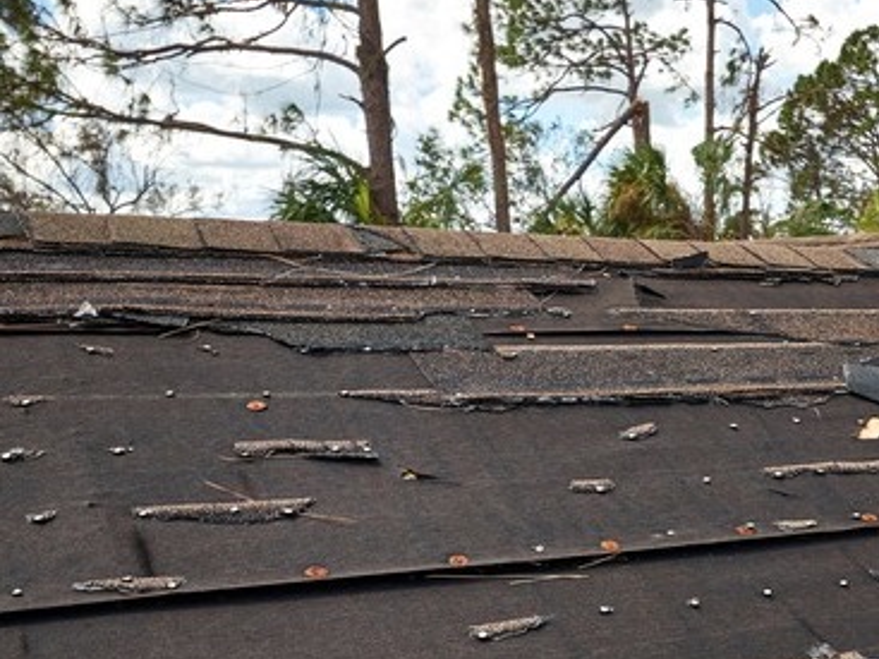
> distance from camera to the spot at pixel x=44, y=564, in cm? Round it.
240 cm from the camera.
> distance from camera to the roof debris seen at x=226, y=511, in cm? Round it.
256 cm from the camera.
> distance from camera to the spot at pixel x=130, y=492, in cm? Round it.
257 cm from the camera.
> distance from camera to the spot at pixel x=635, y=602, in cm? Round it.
256 cm from the camera.
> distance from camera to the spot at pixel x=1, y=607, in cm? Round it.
231 cm from the camera.
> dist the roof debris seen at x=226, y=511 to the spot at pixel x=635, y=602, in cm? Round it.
It's about 68 cm.
